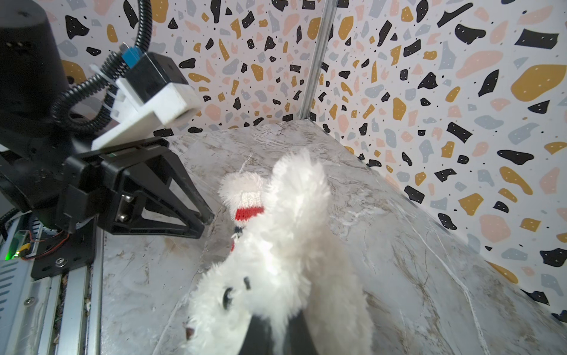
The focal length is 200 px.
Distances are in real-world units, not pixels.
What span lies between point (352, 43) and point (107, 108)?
74.4cm

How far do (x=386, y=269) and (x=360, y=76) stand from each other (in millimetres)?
560

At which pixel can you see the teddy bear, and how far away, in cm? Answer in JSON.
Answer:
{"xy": [274, 247], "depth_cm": 8.8}

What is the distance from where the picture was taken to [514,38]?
0.41 metres

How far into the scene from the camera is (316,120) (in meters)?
0.89

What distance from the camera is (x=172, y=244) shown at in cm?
36.8

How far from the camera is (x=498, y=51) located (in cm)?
43.0

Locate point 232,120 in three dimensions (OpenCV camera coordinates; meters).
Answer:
(-0.197, -0.206, 0.769)

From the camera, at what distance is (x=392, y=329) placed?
33.8 centimetres

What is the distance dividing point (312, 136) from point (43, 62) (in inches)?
27.58

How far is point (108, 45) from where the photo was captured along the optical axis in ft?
1.58

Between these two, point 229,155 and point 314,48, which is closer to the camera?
point 229,155

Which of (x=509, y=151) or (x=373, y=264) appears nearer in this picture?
(x=373, y=264)

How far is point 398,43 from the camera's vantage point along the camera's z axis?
22.54 inches

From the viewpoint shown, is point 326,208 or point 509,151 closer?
point 326,208

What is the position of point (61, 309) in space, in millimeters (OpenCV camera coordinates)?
(-312, 173, 275)

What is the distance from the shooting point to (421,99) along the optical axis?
557 millimetres

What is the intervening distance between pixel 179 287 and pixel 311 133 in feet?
2.09
